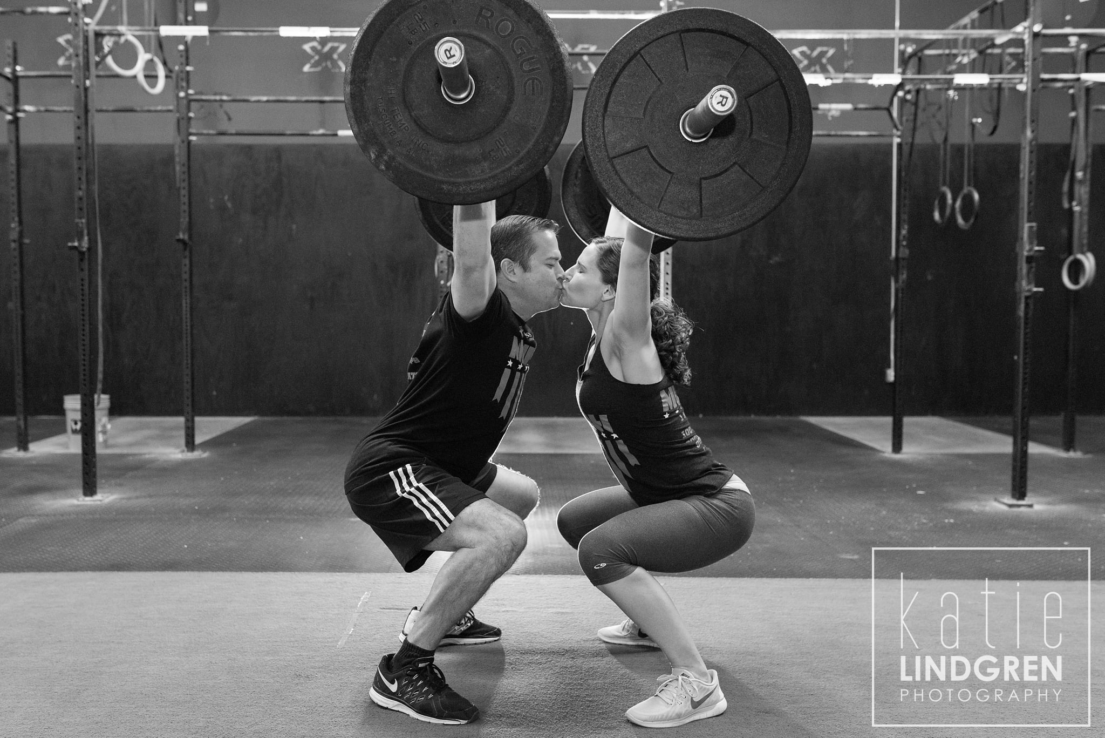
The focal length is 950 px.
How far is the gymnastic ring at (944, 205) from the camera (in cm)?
657.8
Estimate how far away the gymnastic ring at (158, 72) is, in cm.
538.3
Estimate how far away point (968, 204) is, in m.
6.043
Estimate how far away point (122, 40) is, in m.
5.297
